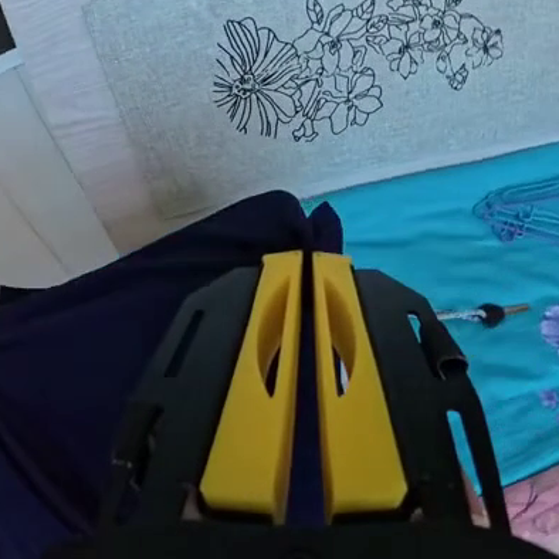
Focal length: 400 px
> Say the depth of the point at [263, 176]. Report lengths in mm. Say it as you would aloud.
Five hundred seventy-eight millimetres.
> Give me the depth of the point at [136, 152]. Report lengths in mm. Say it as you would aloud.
Five hundred twelve millimetres.
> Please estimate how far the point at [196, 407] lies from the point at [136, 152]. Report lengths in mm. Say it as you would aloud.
Five hundred thirteen millimetres.
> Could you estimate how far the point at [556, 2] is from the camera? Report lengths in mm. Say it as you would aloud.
Four hundred twenty-one millimetres.
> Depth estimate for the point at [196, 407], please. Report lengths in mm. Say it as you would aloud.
Seventy-four millimetres.
